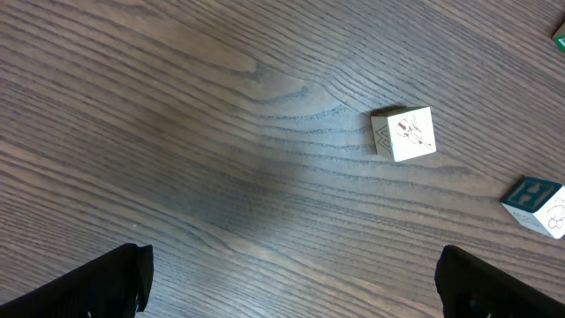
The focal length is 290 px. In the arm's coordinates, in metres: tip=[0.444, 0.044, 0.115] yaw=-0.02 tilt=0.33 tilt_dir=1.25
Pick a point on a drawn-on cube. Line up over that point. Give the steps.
Drawn-on cube: at (532, 201)
Spot straight below the gripper: (265, 182)
Offset right in the image ≈ 0.201 m
Offset up in the image ≈ -0.013 m
Image right, in the arm's axes = (cos(yaw), sin(yaw)) = (cos(-0.02), sin(-0.02)) = (1.000, -0.020)
Image up, in the arm's axes = (-sin(yaw), cos(yaw)) = (0.020, 1.000)
Move = offset right × image right + offset up × image up = 0.201 × (1.000, -0.020) + (-0.013) × (0.020, 1.000) = (0.201, -0.017) m
Goal = tip + move = (0.444, 0.044) + (0.201, -0.017) = (0.645, 0.027) m
Distance to move = √(0.201² + (-0.017)²) = 0.202 m
Lined up already (within 0.02 m)? 0.202 ≥ 0.02, so no
